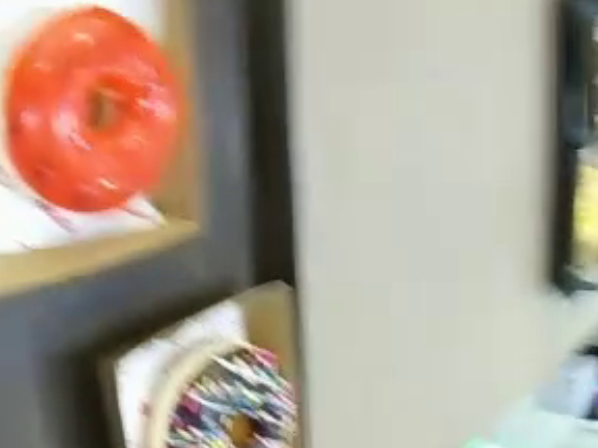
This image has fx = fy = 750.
Query: Next, the distance between the surface at (364, 34) and the surface at (52, 395). No need to be exact.
Result: 330mm.
Query: Looking at this photo, is the surface at (52, 395) farther from the camera than the surface at (1, 32)?
Result: Yes.
Query: Which of the surface at (322, 262) or the surface at (246, 183) is the shorter distance from the camera?
Result: The surface at (246, 183).
Query: From this vantage point, how far off is the surface at (252, 287)? No need to be exact.
Result: 465mm.
Query: Compute the depth of the surface at (154, 276) in camera coordinates. No need to be exact.
Result: 405mm.
Query: Along the viewing direction, how far away is the surface at (364, 34)? No need to be exact.
Result: 532mm.
Query: Calculate the distance from the surface at (1, 32) to the surface at (252, 287). No need to be exact.
Result: 224mm.
